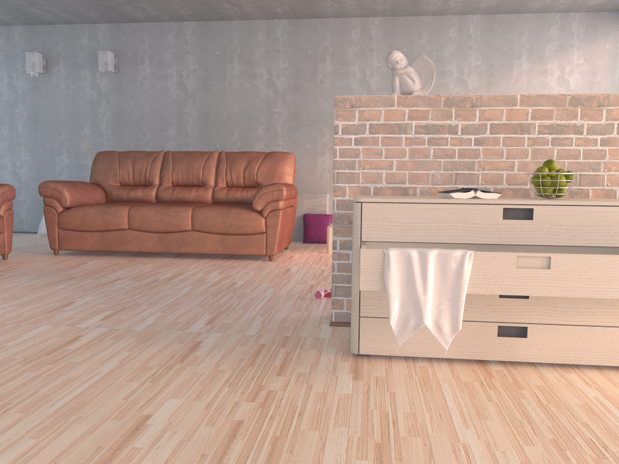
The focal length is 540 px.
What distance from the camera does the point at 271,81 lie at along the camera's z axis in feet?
19.9

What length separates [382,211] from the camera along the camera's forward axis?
6.49 ft

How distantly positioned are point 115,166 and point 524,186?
4123 millimetres

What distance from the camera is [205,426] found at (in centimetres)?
147

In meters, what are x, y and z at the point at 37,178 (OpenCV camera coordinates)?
(-3.29, -0.65, 6.49)

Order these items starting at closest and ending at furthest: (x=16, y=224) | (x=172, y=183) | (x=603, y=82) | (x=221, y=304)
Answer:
(x=221, y=304) → (x=172, y=183) → (x=603, y=82) → (x=16, y=224)

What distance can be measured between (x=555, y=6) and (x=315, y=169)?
9.75 ft

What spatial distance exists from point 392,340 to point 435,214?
50 centimetres

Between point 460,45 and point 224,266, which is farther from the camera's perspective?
point 460,45

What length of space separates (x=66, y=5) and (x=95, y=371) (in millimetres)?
5007

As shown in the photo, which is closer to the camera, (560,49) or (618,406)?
(618,406)

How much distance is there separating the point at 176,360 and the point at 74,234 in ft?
10.2

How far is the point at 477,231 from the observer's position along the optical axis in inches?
76.7

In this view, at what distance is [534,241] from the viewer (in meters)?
1.93

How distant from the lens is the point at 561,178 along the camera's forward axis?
6.73ft

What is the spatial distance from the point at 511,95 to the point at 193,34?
4.69 metres

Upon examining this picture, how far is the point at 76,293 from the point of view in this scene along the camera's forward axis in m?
3.16

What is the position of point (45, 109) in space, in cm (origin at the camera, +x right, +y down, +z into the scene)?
(-316, -147, 640)

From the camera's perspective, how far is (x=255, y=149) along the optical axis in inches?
242

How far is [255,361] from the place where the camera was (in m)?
2.00

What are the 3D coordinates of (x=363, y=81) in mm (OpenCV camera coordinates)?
(600, -1667, 5949)

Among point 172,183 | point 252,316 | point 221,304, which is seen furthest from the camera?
point 172,183

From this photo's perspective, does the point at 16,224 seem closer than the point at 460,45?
No
